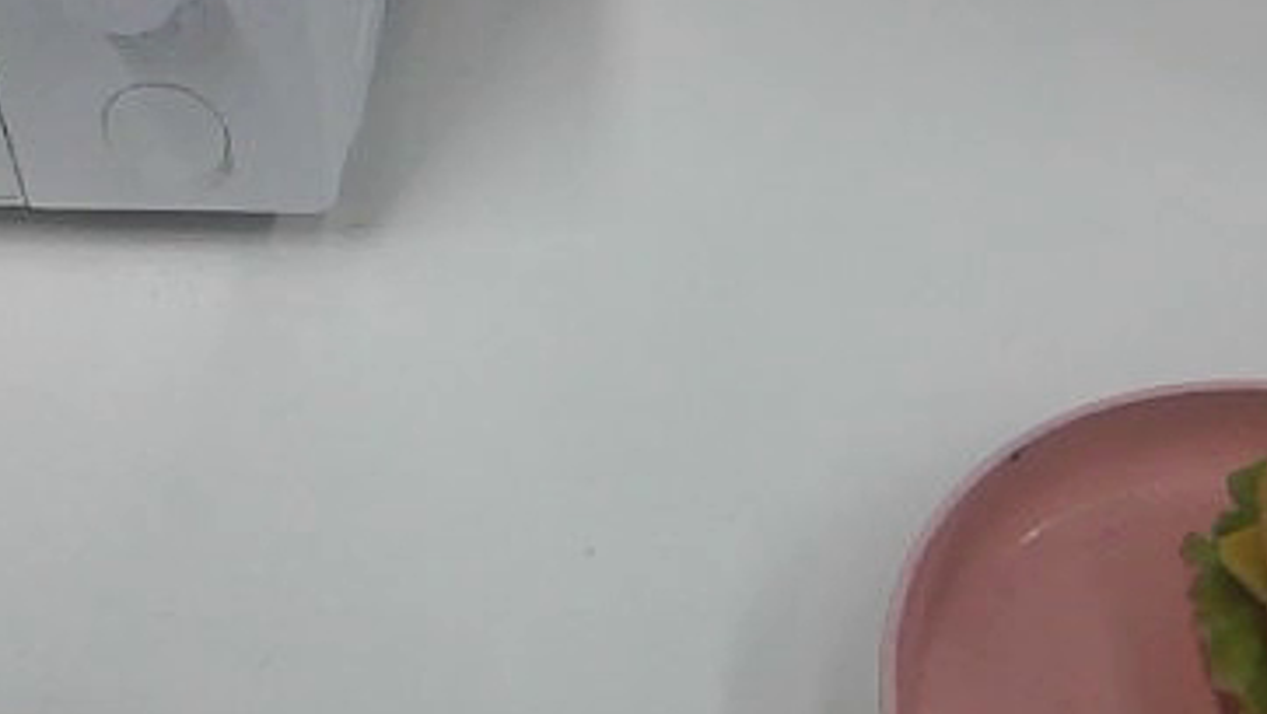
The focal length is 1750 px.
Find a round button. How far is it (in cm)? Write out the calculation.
Pixel: (162, 127)
Opposite edges: (106, 134), (225, 134)
Size in pixels = 225 - 106 = 119 px
True size ≈ 3.3 cm
Distance = focal length · true size / size in pixels = 1750 · 3.3 / 119 = 48.5 cm
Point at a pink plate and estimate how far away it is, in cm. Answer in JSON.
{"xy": [1041, 635], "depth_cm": 41.5}
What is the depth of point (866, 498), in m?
0.448
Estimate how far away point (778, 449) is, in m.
0.459
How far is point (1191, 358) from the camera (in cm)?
47.8
